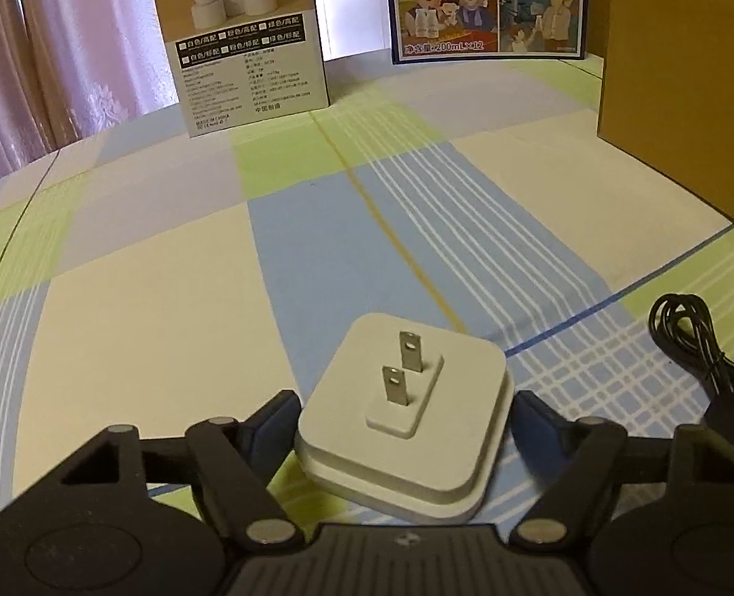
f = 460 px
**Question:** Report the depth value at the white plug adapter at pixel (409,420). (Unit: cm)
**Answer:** It's roughly 12.8 cm from the lens.

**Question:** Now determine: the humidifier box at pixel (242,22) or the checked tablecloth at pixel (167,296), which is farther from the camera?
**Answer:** The humidifier box is further.

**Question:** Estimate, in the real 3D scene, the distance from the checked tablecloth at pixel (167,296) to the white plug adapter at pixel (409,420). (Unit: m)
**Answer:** I get 0.158 m.

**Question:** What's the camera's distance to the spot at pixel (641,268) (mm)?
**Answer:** 201 mm from the camera.

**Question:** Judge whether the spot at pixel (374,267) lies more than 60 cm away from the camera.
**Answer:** no

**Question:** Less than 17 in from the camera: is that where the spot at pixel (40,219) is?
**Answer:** yes

